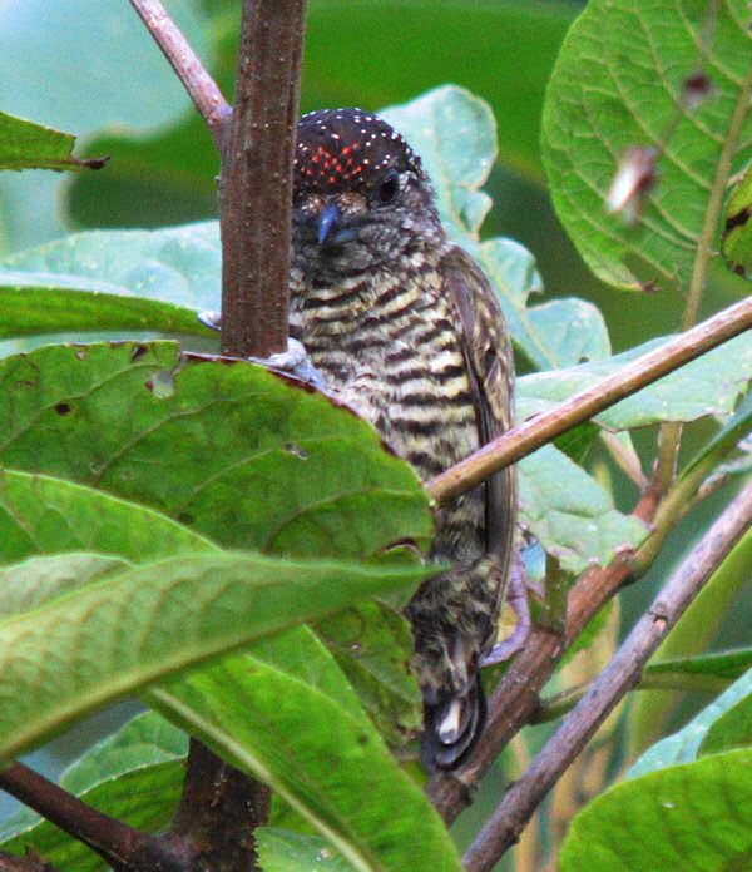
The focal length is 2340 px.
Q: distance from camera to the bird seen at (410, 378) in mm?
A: 320
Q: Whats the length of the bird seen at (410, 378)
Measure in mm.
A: 90
